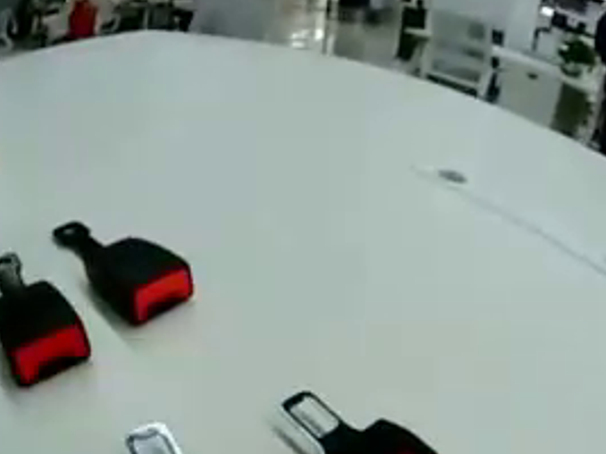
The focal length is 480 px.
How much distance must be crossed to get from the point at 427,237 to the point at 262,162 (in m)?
0.209

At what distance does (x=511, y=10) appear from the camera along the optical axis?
382.3cm

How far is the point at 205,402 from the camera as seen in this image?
24.1cm

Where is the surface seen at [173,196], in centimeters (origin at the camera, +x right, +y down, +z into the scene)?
(-12.2, -3.2, 45.3)

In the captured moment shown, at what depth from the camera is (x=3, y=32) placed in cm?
407.6

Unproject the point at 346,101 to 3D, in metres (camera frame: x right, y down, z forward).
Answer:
(0.079, -0.224, 0.834)

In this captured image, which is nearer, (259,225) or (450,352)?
(450,352)

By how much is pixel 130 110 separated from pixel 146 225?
396mm

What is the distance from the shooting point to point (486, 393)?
0.269 meters

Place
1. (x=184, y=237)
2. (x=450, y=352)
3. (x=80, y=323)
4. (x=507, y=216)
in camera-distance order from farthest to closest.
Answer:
(x=507, y=216), (x=184, y=237), (x=450, y=352), (x=80, y=323)

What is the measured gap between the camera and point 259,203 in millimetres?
451

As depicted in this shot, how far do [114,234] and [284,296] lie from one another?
0.525 feet

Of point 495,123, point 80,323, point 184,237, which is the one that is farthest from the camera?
point 495,123

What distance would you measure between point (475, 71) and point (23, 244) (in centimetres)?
301.6

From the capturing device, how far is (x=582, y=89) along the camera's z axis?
2437 mm

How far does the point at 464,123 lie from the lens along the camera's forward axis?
2.686ft

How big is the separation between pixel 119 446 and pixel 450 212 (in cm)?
38.5

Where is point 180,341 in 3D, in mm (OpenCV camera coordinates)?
(-74, 69, 281)

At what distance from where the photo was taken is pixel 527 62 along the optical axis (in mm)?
2618

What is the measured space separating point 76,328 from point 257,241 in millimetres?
175

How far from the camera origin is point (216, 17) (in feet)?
5.831

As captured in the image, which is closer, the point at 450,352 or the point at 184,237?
the point at 450,352

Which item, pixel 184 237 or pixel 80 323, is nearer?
pixel 80 323
